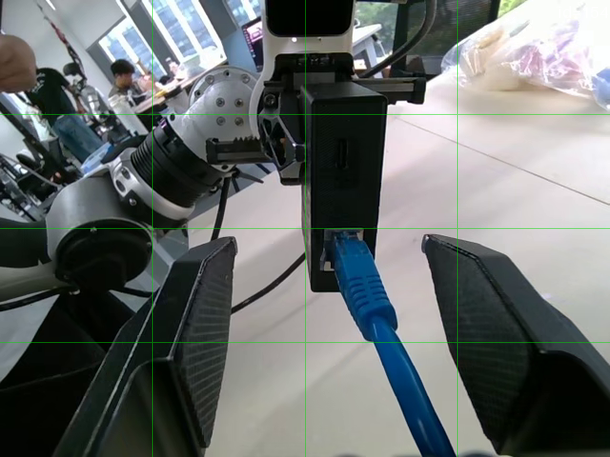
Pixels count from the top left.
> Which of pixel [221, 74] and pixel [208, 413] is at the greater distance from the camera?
pixel [221, 74]
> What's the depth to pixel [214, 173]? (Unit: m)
0.272 m
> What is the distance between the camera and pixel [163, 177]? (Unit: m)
0.259 m
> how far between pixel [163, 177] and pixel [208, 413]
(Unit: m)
0.216 m
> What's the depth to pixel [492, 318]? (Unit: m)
0.069 m
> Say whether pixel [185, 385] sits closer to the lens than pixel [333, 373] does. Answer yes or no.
yes
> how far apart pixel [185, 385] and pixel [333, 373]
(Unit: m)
0.213 m
